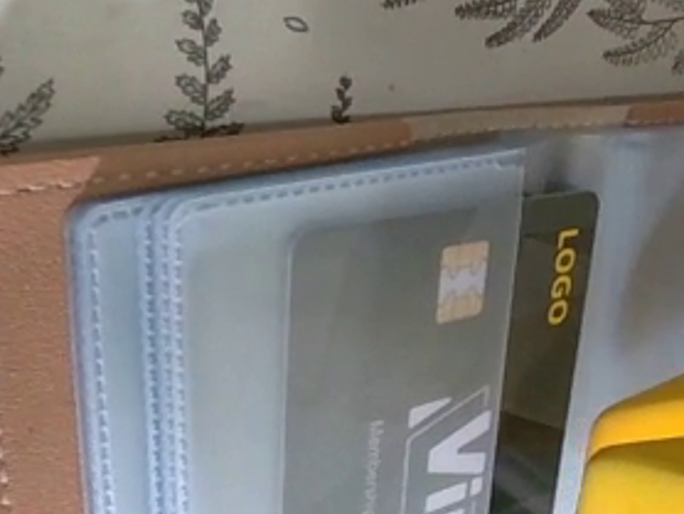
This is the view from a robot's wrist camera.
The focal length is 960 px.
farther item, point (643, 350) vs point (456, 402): point (643, 350)
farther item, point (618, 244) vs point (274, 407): point (618, 244)
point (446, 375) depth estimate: 13 cm
